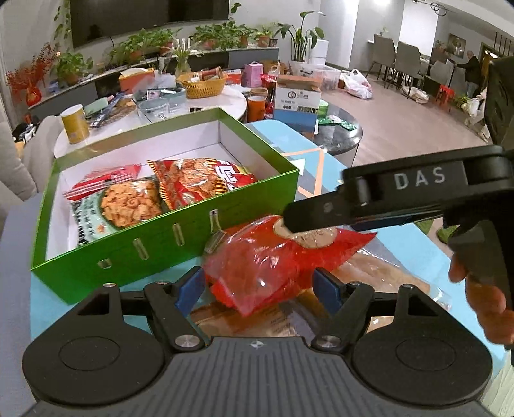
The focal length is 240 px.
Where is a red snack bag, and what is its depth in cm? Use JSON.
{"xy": [276, 260], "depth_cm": 15.6}
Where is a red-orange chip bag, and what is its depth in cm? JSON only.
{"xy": [205, 182], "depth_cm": 23.6}
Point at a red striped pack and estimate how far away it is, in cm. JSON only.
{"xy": [105, 182], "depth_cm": 23.7}
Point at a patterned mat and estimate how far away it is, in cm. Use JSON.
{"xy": [322, 166], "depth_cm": 36.4}
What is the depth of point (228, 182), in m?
0.263
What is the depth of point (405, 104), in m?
2.607
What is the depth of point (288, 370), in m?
0.049
